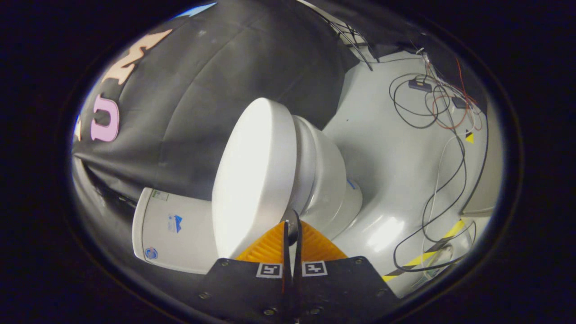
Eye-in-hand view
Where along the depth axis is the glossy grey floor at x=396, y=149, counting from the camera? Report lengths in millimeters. 435 mm
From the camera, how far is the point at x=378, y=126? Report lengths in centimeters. 52 cm
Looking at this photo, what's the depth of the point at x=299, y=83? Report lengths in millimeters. 575 mm
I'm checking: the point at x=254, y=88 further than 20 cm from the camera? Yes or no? yes
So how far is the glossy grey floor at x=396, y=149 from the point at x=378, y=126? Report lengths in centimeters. 15 cm
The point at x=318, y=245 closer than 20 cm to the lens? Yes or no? yes
